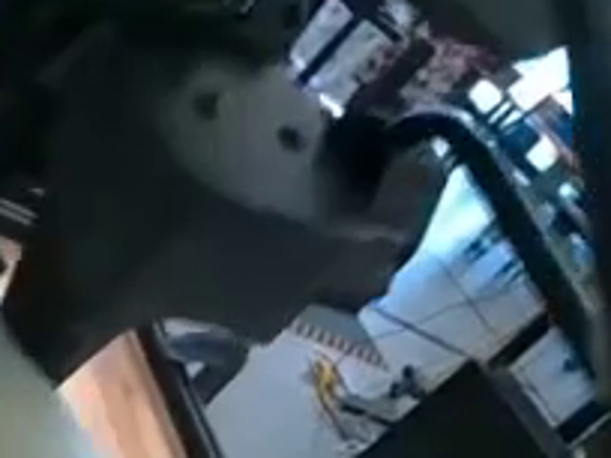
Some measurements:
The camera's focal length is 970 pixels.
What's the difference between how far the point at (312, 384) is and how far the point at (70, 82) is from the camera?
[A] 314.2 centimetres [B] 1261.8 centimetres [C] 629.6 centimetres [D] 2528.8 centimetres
[A] 314.2 centimetres
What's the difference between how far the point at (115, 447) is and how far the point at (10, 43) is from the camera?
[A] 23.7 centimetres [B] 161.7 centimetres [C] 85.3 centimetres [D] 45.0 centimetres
[D] 45.0 centimetres
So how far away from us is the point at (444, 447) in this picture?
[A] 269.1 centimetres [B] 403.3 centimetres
[A] 269.1 centimetres
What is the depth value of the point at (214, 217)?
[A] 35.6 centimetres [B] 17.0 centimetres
[B] 17.0 centimetres
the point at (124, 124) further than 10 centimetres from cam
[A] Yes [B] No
[A] Yes
